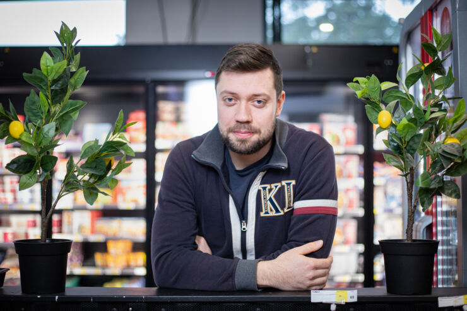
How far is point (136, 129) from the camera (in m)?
3.83
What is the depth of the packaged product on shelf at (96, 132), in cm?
381.2
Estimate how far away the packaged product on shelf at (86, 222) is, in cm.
385.4
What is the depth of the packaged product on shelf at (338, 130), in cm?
369.1
